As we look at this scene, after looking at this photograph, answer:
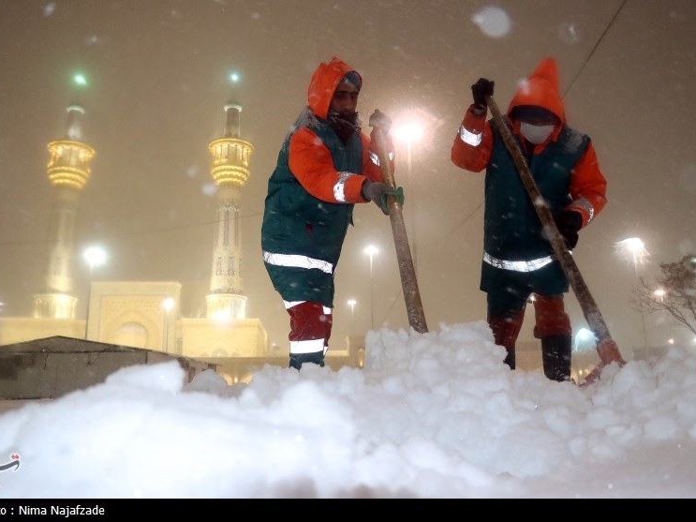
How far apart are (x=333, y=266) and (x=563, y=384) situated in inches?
71.9

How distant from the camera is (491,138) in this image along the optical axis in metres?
3.85

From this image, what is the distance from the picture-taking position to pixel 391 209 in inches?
128

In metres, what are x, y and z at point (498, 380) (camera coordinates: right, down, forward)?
(0.55, 0.43, 1.85)

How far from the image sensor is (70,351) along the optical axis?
7.69 metres

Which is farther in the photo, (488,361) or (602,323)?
(602,323)

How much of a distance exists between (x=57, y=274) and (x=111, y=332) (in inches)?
508

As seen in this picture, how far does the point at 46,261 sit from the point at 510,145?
174 feet

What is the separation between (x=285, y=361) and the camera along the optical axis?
33159 mm

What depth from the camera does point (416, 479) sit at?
4.15 ft

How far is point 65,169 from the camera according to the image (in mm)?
50993

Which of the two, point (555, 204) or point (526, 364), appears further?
point (526, 364)

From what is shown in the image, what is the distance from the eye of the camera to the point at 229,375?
106 ft

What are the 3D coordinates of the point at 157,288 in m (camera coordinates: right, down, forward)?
(-15.16, 2.16, 40.39)

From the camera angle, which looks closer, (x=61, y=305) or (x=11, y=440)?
(x=11, y=440)

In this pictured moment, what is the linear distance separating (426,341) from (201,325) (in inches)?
1593

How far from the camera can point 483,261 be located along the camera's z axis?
3860 millimetres

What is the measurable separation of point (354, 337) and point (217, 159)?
898 inches

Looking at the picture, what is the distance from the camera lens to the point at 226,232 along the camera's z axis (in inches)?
1844

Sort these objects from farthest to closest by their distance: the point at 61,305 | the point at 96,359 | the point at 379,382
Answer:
1. the point at 61,305
2. the point at 96,359
3. the point at 379,382

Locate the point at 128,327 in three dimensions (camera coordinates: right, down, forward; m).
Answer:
(-17.27, 5.24, 39.89)

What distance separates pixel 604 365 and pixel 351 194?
5.43ft

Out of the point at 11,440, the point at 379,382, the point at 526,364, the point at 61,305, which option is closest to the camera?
the point at 11,440
